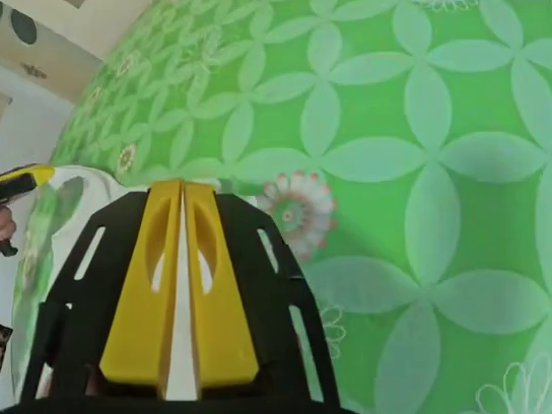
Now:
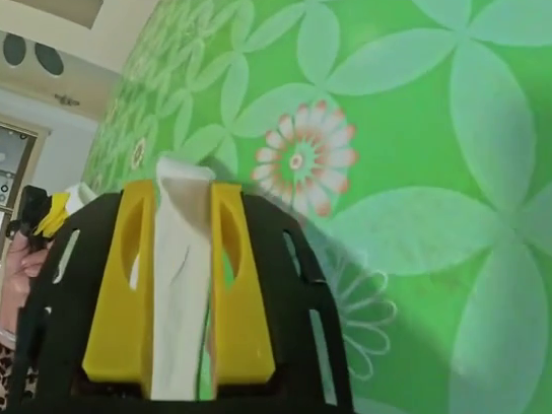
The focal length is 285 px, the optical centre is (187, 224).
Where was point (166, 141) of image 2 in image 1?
[161, 157]
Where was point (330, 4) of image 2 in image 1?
[337, 87]
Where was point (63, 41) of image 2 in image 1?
[46, 15]
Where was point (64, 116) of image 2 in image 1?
[29, 87]
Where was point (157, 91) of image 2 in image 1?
[152, 101]
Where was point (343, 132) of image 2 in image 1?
[327, 203]
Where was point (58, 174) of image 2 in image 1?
[16, 148]
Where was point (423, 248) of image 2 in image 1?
[368, 297]
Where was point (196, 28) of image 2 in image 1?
[200, 51]
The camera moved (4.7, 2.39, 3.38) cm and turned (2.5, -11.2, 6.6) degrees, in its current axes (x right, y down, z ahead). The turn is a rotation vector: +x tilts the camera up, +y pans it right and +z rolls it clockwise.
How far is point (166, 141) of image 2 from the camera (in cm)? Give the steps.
Match in image 1: (161, 157)
Lens distortion: small
Corrected for the turn = (161, 157) rotated by (-2.5, 11.2, -6.6) degrees = (210, 170)
Disparity in x = 210 - 166 = 44 px
Pixels from centre = 210 - 187 = 23 px
Depth = (focal length * move right - pixels from centre * move ahead) / disparity = (285 * 4.7 - 23 * 3.38) / 44 = (1339.5 - 77.74) / 44 = 1261.76 / 44 = 28.7 cm
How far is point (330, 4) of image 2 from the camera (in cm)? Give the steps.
Match in image 1: (337, 87)
Lens distortion: too large to triangulate
Estimated depth ~ 13.0 cm
